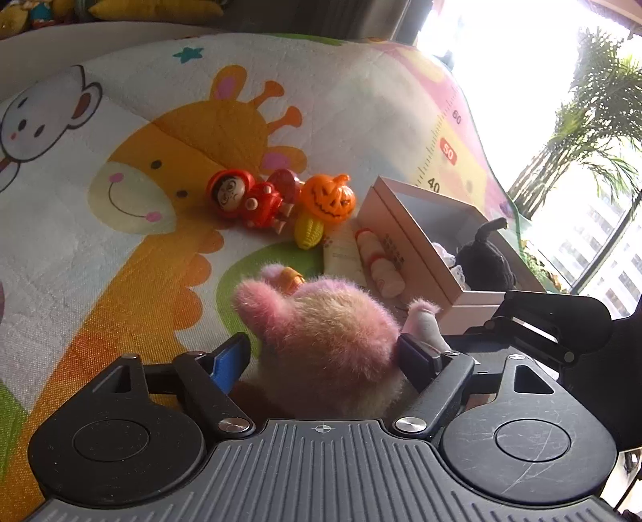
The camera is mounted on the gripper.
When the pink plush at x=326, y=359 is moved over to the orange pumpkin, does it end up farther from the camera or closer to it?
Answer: farther
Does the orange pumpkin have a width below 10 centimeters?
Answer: yes
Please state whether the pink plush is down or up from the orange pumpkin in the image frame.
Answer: down
